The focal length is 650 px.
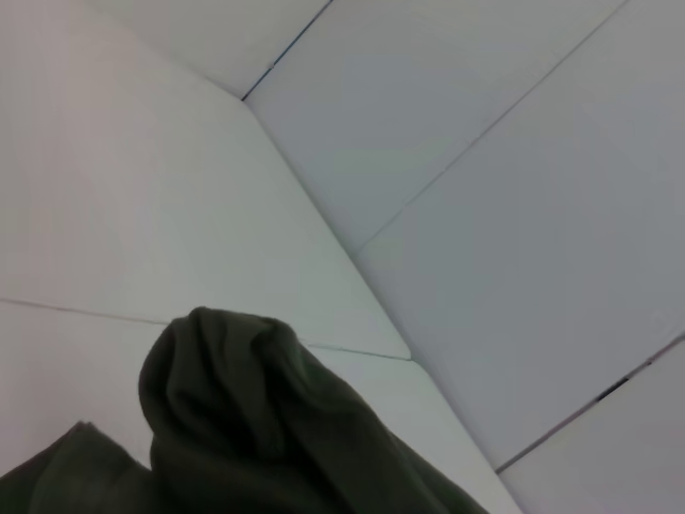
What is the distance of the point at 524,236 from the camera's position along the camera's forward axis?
87.0cm

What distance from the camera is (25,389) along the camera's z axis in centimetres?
38.0

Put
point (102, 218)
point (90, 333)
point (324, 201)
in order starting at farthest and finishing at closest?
point (324, 201) → point (102, 218) → point (90, 333)

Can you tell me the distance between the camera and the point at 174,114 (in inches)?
35.33

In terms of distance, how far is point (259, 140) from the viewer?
1121 millimetres

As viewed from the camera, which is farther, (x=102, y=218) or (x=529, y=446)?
(x=529, y=446)

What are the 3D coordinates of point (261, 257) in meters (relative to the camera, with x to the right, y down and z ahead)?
(-0.087, -0.004, 0.766)

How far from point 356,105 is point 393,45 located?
108mm

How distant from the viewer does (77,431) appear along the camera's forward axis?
375 millimetres

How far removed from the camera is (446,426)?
2.706ft

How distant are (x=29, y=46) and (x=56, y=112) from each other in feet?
0.392

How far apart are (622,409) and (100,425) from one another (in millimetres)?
614

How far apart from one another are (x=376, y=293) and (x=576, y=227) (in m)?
0.301

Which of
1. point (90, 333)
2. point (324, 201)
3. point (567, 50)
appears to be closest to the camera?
point (90, 333)

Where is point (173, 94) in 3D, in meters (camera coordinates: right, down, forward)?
(-0.234, -0.241, 0.950)

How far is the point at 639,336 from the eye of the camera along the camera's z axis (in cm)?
77.8

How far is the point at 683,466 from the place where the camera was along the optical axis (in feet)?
2.414

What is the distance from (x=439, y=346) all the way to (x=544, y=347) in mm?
144

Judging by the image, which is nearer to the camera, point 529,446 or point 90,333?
point 90,333

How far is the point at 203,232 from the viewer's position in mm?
699

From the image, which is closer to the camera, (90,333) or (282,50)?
(90,333)

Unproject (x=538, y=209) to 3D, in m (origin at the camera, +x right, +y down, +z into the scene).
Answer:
(0.268, -0.068, 0.865)

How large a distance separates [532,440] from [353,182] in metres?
0.466
